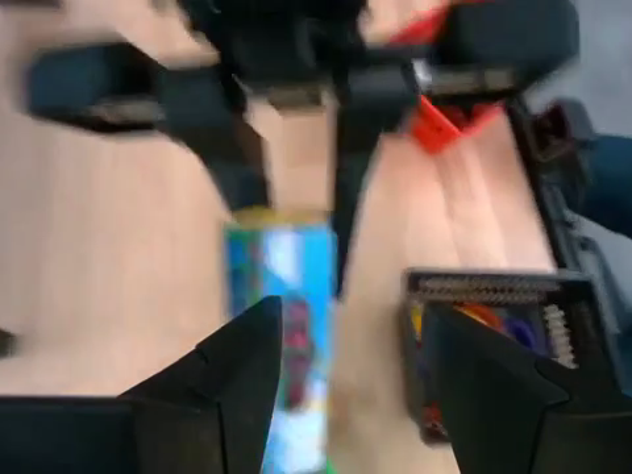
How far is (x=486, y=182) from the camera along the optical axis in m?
0.410

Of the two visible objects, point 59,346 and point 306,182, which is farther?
point 306,182

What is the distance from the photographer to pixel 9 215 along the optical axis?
0.318 m

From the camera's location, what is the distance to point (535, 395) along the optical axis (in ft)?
0.201

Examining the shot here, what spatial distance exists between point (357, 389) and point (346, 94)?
234 millimetres

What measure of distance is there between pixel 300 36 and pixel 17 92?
33.2 cm

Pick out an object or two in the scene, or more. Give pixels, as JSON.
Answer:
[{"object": "box", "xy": [303, 283]}]

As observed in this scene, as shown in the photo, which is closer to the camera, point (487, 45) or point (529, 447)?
point (529, 447)

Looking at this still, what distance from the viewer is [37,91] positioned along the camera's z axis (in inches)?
5.61

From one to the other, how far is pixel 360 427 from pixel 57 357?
0.220 m

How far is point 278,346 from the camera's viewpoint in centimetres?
9.4

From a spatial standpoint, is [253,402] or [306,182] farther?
[306,182]

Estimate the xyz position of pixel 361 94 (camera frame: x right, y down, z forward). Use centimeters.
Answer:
(1.6, -5.1, 15.3)

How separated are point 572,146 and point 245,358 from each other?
437mm

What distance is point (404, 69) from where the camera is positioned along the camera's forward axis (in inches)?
6.05

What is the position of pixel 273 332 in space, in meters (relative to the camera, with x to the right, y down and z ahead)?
(-0.009, 0.020, 0.089)

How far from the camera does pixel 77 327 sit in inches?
11.75

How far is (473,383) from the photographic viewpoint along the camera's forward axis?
0.257ft
